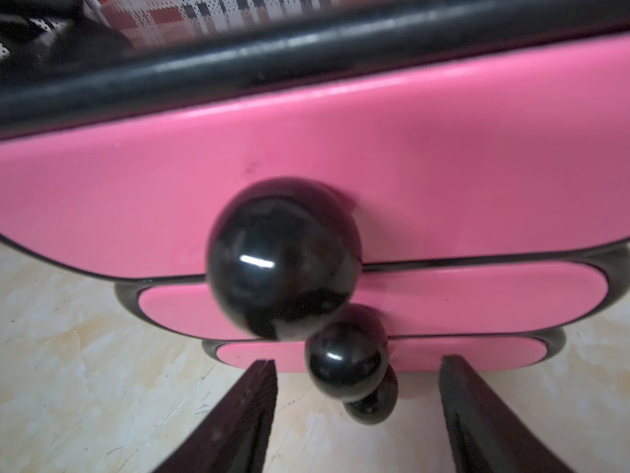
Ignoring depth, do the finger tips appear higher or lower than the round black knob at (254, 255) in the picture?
In the picture, the finger tips appear lower than the round black knob at (254, 255).
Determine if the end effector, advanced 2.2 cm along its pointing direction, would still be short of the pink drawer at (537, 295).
no
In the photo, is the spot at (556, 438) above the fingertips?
No.
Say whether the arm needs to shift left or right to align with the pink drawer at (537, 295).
Easy: right.
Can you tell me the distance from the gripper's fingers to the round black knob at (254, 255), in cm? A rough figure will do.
The gap is 7 cm.
